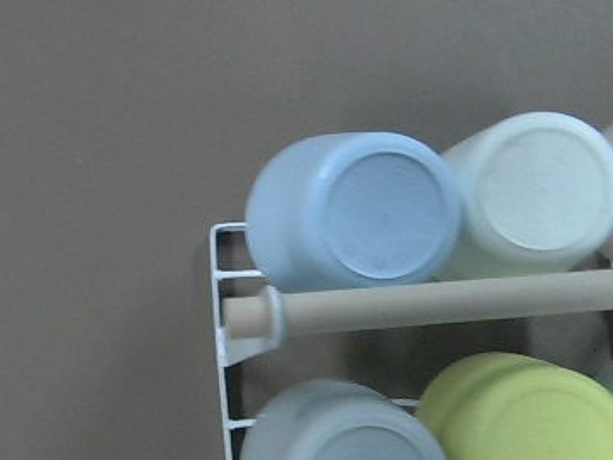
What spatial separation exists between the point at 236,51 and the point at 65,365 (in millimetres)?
196

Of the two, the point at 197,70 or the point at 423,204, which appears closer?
the point at 423,204

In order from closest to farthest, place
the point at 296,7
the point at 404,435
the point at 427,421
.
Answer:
the point at 404,435
the point at 427,421
the point at 296,7

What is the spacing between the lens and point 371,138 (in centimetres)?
27.5

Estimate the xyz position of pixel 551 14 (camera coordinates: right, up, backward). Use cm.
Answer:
(14.3, 12.6, -48.7)

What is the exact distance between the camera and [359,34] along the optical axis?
18.20 inches

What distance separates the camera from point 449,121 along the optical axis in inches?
18.15

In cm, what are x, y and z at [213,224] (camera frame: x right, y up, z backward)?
(-5.0, 0.3, -42.3)

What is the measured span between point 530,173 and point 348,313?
89 mm

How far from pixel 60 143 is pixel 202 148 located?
0.076m

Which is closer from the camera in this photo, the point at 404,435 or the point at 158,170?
the point at 404,435

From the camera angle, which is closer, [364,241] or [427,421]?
[364,241]

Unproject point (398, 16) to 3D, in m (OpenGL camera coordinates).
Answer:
(0.052, 0.122, -0.469)

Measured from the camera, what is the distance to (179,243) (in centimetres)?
41.7

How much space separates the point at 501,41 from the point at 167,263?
0.234m

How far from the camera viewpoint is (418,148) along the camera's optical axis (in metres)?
0.276

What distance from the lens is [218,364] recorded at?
406 millimetres

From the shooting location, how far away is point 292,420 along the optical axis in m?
0.274

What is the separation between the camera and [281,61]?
45.0 centimetres

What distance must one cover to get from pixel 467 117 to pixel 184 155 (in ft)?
0.534

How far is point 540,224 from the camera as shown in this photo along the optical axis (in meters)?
0.285

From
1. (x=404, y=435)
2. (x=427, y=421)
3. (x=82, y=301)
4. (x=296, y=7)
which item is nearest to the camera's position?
(x=404, y=435)

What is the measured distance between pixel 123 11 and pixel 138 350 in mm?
187
